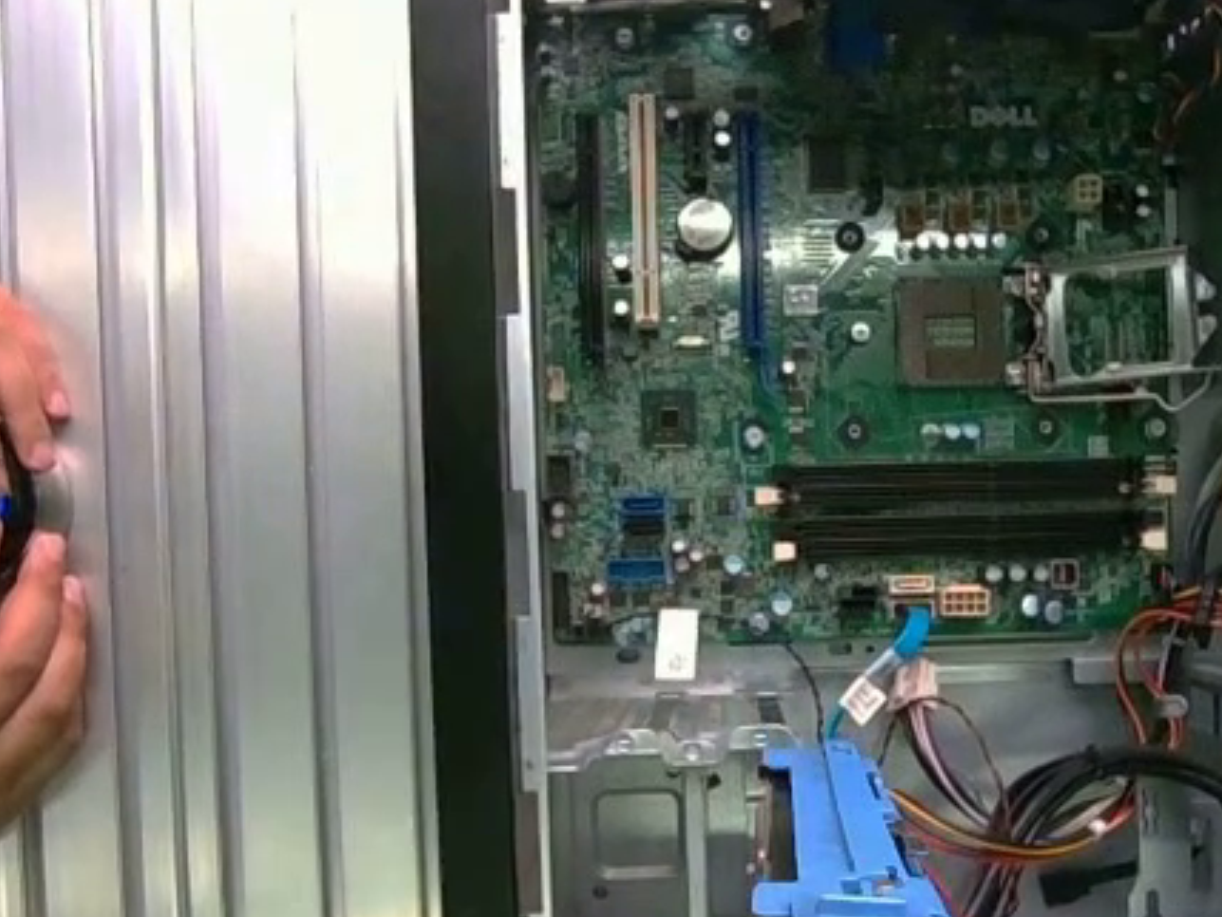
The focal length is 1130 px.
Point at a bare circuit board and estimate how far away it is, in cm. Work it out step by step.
Position in the image: (804, 439)
Edges: (848, 75), (863, 633)
Apparent size = √((863 - 848)² + (633 - 75)²) = 558 px
True size ≈ 21.5 cm
Depth = focal length · true size / apparent size = 1130 · 21.5 / 558 = 43.5 cm
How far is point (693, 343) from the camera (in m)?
0.430
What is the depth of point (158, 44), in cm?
44.2
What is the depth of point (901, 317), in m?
0.433
